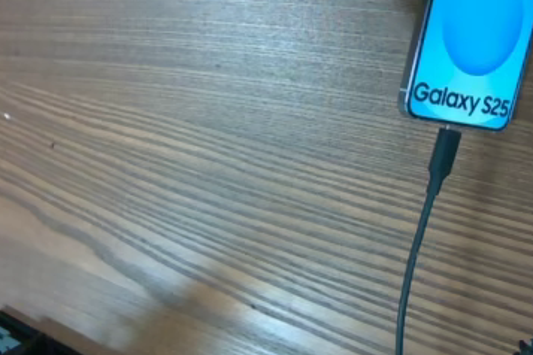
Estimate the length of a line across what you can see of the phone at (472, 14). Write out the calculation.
True span ≈ 4.9 cm
Edge pixels: (427, 3), (531, 30)
Span in the image = √((531 − 427)² + (30 − 3)²) = 107 px
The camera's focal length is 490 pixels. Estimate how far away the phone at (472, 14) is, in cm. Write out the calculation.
Distance from the camera = focal length × true span ÷ span in the image = 490 × 4.9 ÷ 107 = 22.4 cm
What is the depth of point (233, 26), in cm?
33.1
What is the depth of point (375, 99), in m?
0.29
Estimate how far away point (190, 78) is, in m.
0.35
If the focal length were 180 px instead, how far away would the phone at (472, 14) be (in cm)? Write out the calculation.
Distance from the camera = focal length × true span ÷ span in the image = 180 × 4.9 ÷ 107 = 8.2 cm
